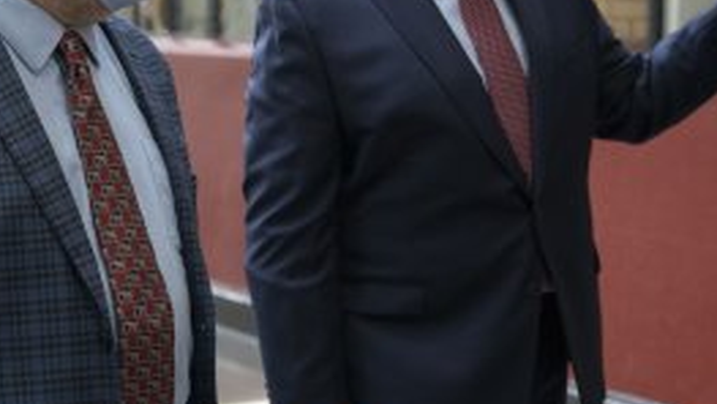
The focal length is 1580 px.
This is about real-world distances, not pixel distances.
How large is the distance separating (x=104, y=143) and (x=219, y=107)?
17.8 ft

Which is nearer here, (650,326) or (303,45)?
(303,45)

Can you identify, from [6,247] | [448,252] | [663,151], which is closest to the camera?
[6,247]

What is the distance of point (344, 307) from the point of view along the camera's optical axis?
2.77 m

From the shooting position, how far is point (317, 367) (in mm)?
2670

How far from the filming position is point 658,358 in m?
5.29

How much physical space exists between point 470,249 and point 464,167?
0.14 metres

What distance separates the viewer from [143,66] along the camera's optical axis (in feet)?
7.25

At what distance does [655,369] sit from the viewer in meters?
5.31

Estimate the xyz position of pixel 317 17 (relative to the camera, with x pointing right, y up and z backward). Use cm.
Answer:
(-7, 31, -270)

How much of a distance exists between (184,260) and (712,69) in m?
1.19

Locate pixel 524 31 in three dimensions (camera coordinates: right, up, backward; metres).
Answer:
(0.28, 0.29, -2.77)

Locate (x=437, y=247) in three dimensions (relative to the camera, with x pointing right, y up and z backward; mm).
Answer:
(131, -76, -2688)

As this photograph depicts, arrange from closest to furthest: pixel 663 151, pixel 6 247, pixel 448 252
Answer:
1. pixel 6 247
2. pixel 448 252
3. pixel 663 151

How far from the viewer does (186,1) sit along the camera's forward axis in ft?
29.5

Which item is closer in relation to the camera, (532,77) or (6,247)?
(6,247)

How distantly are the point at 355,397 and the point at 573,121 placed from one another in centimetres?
61

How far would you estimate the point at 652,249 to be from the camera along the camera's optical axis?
208 inches

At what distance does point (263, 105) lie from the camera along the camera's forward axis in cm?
275

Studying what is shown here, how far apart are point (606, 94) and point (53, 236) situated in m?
1.38

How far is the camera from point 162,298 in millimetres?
2018

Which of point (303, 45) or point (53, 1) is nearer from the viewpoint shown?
point (53, 1)

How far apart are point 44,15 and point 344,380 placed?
99cm
